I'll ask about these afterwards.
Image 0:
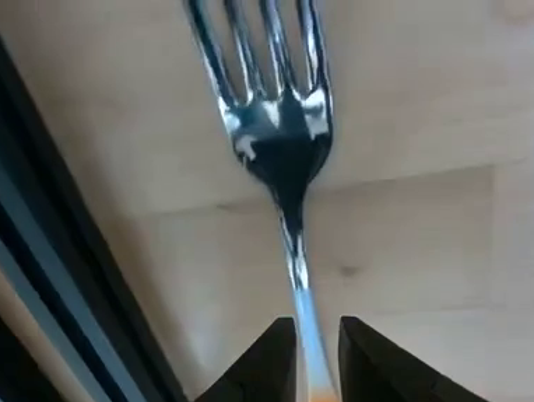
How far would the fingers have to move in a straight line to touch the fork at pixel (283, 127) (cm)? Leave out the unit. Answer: 5.1
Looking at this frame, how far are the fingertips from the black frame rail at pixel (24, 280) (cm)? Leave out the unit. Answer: 8.6
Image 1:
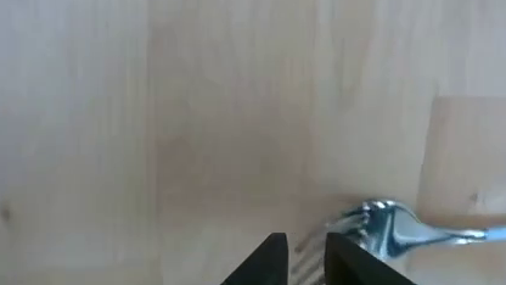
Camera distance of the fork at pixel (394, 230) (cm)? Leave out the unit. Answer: 14.7
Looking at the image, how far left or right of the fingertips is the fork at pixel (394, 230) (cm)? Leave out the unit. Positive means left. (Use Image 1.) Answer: -3.9
